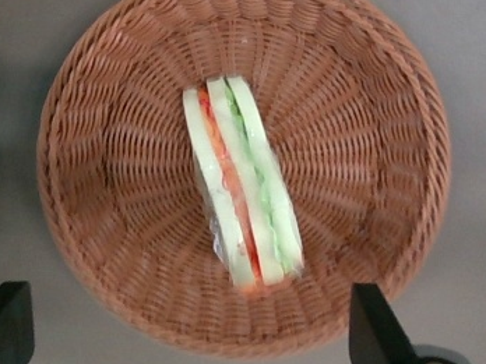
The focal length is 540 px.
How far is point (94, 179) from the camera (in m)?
0.421
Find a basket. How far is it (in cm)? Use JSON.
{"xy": [87, 193], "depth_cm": 41.6}
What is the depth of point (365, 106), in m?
0.413
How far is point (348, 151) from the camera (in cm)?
41.6
